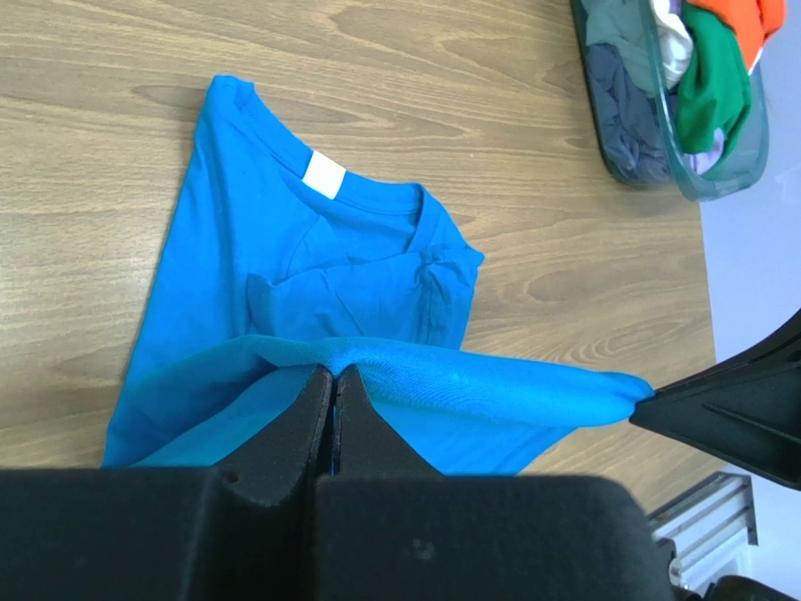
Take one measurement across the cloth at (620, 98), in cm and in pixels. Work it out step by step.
Actual span ≈ 14.5 cm
Endpoints: (607, 44), (642, 183)
Span in pixels = √((642 - 607)² + (183 - 44)²) = 143 px
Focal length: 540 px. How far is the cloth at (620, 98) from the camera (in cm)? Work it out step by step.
Distance = focal length · actual span / span in pixels = 540 · 14.5 / 143 = 54.8 cm
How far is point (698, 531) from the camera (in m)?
0.648
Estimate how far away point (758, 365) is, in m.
0.273
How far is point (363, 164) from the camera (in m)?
0.392
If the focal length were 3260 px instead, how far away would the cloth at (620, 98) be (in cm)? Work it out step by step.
Distance = focal length · actual span / span in pixels = 3260 · 14.5 / 143 = 330.6 cm
